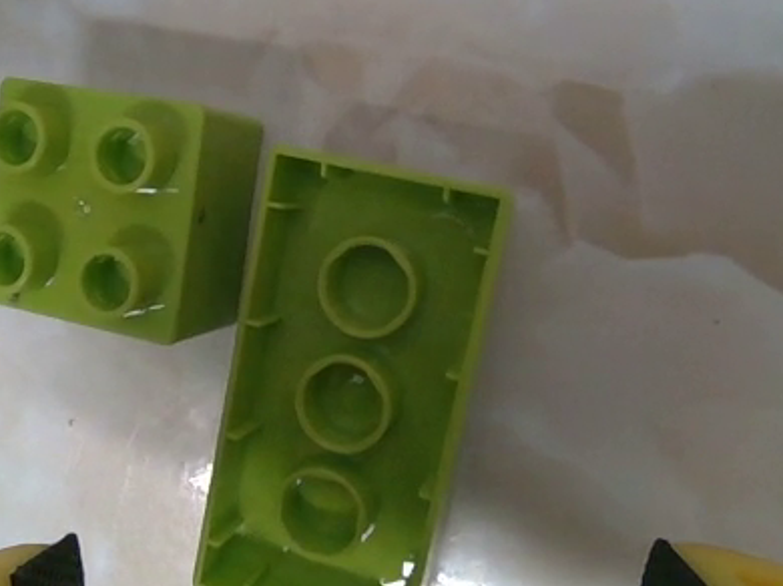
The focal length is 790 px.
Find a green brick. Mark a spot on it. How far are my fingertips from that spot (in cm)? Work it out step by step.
Where the fingertips would meet: at (359, 583), depth ≈ 9.3 cm
Green brick: at (374, 257), depth ≈ 10.4 cm
Forward = object depth - fingertip depth = 10.4 - 9.3 = 1.1 cm
Right of the fingertips ≈ 0.2 cm
Down from the fingertips ≈ -3.9 cm
Straight-line distance = sqrt(forward^2 + right^2 + down^2) = sqrt(1.1^2 + 0.2^2 + (-3.9)^2) = 4.1 cm
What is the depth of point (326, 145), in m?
0.12
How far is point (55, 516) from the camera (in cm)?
13.5
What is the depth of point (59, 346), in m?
0.13
